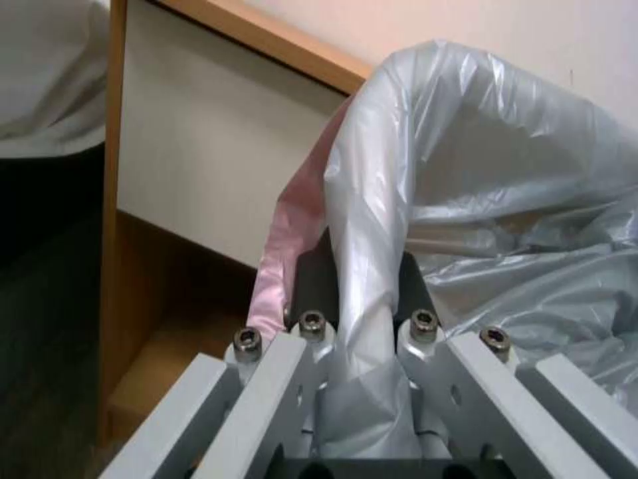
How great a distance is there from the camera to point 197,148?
28.2 centimetres

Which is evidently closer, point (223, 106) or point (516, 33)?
point (223, 106)

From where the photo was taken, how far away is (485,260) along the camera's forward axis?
18.3 cm

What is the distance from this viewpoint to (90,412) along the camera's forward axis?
441 mm

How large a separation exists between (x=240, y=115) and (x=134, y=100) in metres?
0.092

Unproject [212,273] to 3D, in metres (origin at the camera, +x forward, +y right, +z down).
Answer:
(0.646, -0.212, 0.051)

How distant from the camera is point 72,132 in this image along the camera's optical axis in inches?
12.39

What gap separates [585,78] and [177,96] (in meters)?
0.629

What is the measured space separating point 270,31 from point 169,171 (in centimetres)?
13.2

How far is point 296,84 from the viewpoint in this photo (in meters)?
0.258

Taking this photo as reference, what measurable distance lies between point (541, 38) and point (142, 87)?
0.586m

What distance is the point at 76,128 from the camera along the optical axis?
0.320 metres

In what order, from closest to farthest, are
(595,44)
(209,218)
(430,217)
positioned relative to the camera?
1. (430,217)
2. (209,218)
3. (595,44)

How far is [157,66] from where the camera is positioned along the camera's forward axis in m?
0.263

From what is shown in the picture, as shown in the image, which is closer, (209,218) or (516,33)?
(209,218)

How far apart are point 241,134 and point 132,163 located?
105 millimetres

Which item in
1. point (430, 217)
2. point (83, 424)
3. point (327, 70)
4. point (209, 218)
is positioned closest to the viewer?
point (430, 217)

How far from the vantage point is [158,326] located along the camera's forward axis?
0.510 meters

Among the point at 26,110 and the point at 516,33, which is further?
the point at 516,33

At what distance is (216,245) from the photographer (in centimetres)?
31.2

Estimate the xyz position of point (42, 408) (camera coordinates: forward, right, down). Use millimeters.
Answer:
(432, -372, 171)

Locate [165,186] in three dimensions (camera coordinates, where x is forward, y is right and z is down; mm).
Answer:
(296, -140, -36)
